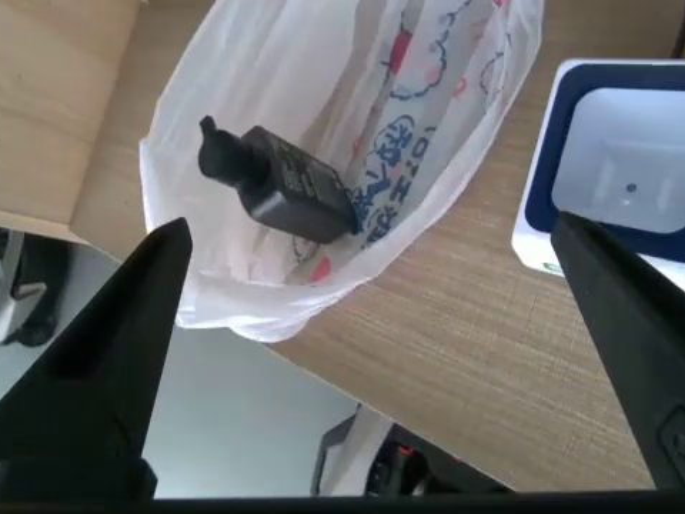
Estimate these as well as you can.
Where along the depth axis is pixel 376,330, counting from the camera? 36.1 cm.
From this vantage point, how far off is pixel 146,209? 30.4 cm.
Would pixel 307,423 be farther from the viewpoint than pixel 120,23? Yes.
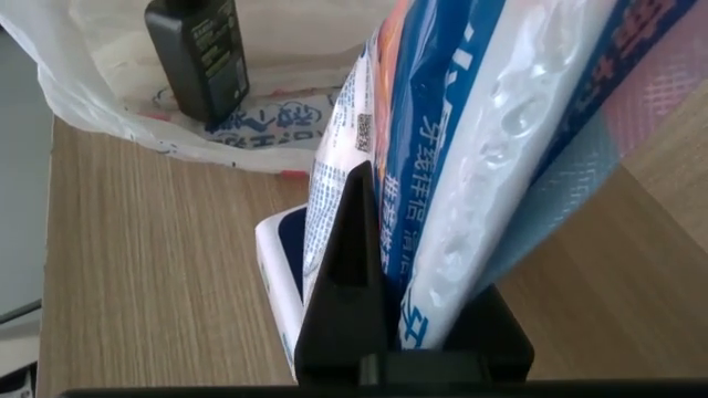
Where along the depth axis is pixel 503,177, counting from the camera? 5.2 cm.
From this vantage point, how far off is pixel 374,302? 7.2 cm.
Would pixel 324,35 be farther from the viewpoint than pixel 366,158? Yes.
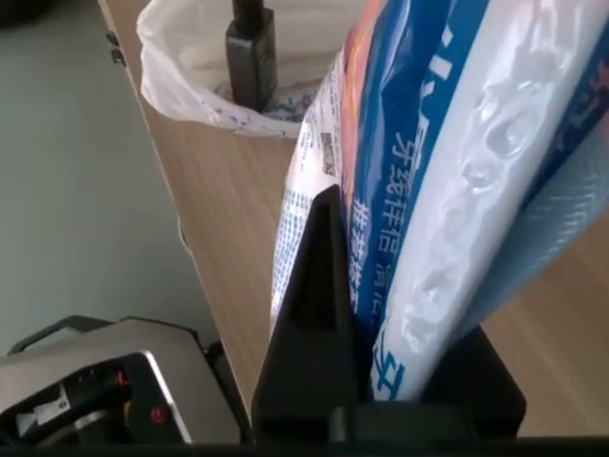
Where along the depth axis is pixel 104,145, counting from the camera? 143.6 cm.
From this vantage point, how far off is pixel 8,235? 124.4 cm.
